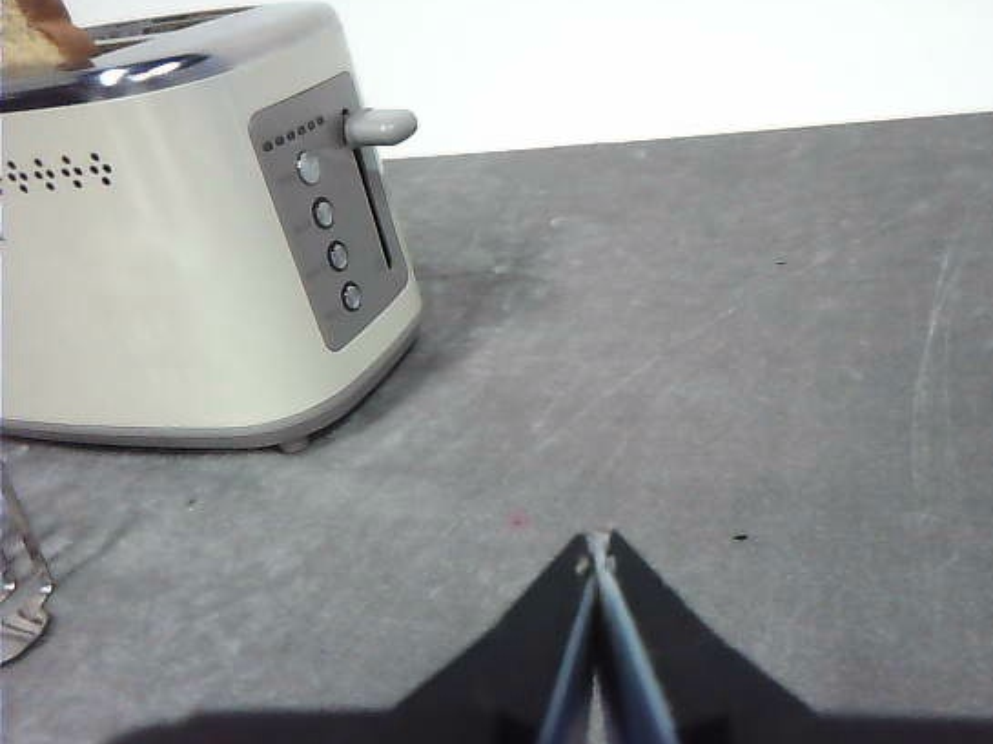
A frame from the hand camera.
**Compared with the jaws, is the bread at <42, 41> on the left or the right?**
left

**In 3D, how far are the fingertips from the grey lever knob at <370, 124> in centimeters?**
31.2

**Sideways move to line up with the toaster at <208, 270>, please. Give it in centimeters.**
left 16.0

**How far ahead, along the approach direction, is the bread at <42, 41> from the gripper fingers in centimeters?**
25.1

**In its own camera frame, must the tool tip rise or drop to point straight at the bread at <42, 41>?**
up

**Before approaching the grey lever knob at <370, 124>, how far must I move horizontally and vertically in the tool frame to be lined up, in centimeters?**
left 10.3 and up 5.1

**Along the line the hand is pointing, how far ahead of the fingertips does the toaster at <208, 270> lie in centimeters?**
23.0

